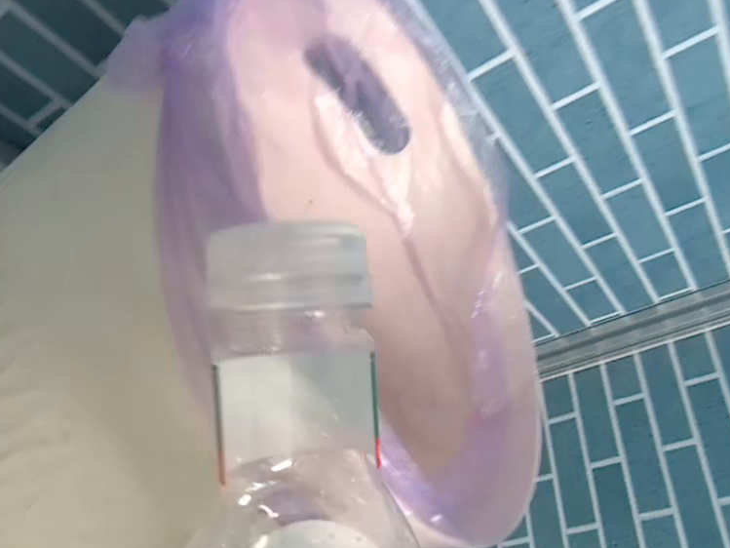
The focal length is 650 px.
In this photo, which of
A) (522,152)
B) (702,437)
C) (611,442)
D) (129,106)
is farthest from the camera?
(611,442)

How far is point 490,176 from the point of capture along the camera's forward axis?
0.41 m

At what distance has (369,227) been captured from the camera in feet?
1.44

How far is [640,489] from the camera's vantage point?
707 mm

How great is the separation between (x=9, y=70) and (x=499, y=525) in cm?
42.8

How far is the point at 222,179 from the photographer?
19.0 centimetres

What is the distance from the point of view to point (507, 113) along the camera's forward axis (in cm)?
51.1

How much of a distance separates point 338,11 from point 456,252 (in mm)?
152

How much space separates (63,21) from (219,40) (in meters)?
0.29

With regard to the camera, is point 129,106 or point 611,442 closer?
point 129,106

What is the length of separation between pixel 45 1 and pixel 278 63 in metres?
0.17

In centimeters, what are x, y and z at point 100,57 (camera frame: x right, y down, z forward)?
(-18.0, -13.6, 46.2)

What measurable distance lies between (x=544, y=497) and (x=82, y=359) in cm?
66.1

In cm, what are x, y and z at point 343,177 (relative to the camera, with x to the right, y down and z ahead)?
(-1.4, -5.5, 42.5)

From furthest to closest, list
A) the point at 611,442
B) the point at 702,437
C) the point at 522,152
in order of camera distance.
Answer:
the point at 611,442, the point at 702,437, the point at 522,152

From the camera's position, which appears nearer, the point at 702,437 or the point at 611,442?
the point at 702,437

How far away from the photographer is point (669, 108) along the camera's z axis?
0.51 meters

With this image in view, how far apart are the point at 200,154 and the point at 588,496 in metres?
0.68

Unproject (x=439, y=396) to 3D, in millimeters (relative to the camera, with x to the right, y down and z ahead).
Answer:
(45, 71, 392)

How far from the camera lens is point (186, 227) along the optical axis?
7.78 inches

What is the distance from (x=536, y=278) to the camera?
70.5 cm

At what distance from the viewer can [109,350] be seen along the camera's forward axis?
8.81 inches
